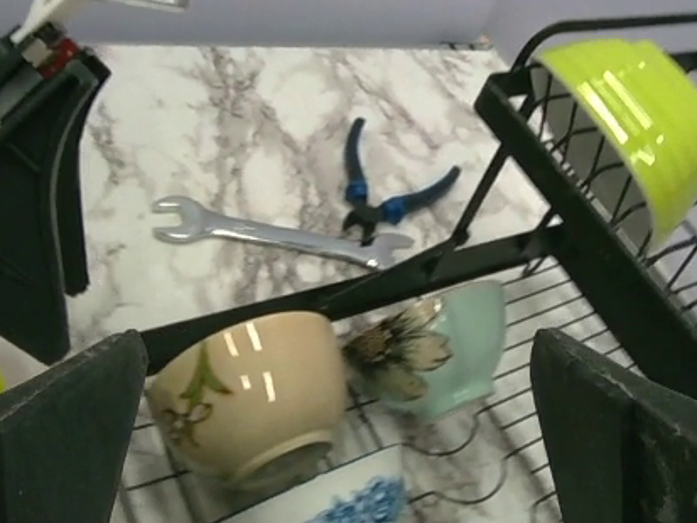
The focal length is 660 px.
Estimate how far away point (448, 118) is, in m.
0.717
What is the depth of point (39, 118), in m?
0.236
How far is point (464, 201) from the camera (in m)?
0.643
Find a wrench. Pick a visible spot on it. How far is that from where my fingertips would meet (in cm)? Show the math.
Where the fingertips would meet: pixel (333, 346), depth ≈ 14.9 cm
Wrench: pixel (203, 221), depth ≈ 53.1 cm
Ahead = object depth − fingertip depth = 53.1 − 14.9 = 38.2 cm
Right of the fingertips ≈ -12.0 cm
Down from the fingertips ≈ -5.0 cm
Total distance = √(ahead² + right² + down²) = √(38.2² + (-12.0)² + (-5.0)²) = 40.4 cm
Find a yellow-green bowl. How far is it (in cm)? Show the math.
Location: (630, 90)
Opposite edges: (567, 46), (695, 201)
Size in the image = √((695 − 567)² + (201 − 46)²) = 201 px
True size ≈ 9.0 cm
Depth = focal length × true size ÷ size in the image = 660 × 9.0 ÷ 201 = 29.6 cm
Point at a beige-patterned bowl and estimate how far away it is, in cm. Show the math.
Location: (247, 405)
Opposite edges: (163, 432), (344, 378)
Size in the image = √((344 − 163)² + (432 − 378)²) = 189 px
True size ≈ 10.0 cm
Depth = focal length × true size ÷ size in the image = 660 × 10.0 ÷ 189 = 34.9 cm
